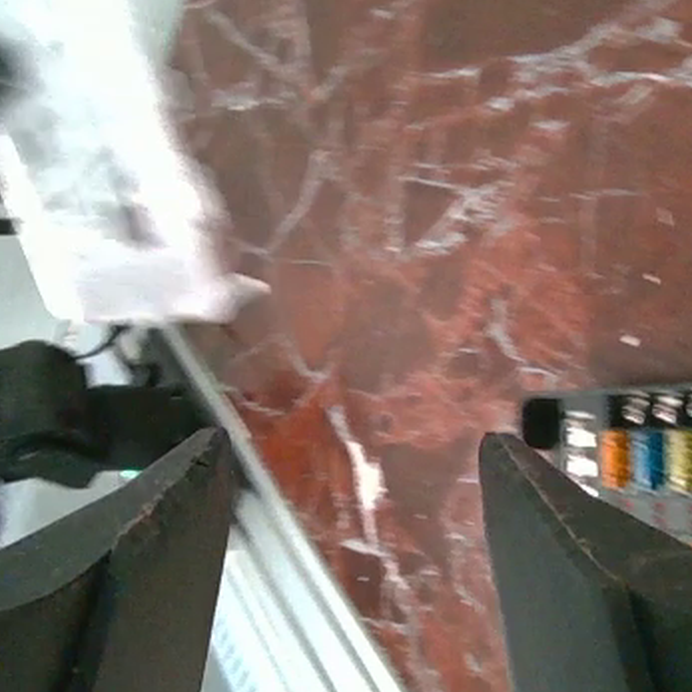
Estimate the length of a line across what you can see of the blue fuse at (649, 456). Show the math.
Physical size ~ 1.9 cm
Opposite edges: (649, 429), (649, 489)
Size in pixels = 489 - 429 = 60 px
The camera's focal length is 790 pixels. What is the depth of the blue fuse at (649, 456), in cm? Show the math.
Depth = focal length * physical size / size in pixels = 790 * 1.9 / 60 = 25.0 cm
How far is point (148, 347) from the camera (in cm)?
63.2
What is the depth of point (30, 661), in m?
0.062
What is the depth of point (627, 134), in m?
0.307
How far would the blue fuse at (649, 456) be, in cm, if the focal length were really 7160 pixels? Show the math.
Depth = focal length * physical size / size in pixels = 7160 * 1.9 / 60 = 226.7 cm
